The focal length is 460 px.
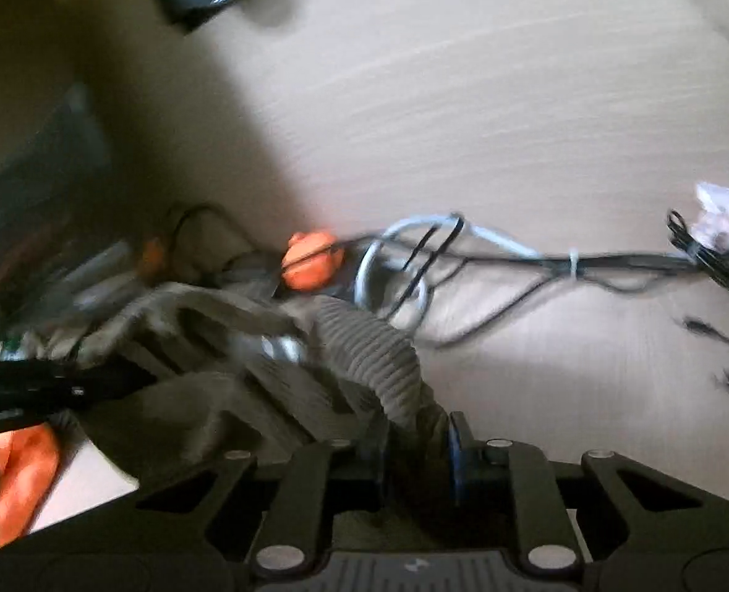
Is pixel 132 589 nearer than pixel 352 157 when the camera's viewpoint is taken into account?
Yes

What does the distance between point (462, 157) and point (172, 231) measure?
0.364 metres

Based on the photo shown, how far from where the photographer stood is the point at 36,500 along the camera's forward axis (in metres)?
0.407

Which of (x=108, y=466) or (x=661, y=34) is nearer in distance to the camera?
(x=661, y=34)

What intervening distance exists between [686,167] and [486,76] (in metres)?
0.152

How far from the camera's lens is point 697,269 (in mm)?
265

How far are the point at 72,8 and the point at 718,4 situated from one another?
0.564 metres

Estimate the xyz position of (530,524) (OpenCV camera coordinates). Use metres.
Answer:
(0.024, 0.034, 0.060)

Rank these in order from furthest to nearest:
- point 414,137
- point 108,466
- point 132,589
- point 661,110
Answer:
point 108,466 → point 414,137 → point 661,110 → point 132,589

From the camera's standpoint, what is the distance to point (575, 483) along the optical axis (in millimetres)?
78

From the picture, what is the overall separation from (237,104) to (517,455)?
0.393 metres

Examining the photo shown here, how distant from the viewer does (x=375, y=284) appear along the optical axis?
0.408 meters

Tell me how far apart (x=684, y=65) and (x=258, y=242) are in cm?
43.6

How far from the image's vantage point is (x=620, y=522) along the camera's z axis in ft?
0.190

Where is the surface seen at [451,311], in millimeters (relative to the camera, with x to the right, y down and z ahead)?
(68, 12, 361)

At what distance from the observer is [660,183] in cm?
27.0

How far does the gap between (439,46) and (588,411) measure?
255 mm

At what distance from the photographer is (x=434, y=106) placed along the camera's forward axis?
0.316 m

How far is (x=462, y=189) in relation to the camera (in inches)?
13.88

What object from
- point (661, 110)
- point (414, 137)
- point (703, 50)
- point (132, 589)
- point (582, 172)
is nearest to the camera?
point (132, 589)

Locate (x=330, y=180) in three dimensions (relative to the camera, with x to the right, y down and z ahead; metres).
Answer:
(-0.031, -0.102, 0.406)

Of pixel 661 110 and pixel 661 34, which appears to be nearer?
pixel 661 34

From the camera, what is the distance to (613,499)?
0.208ft
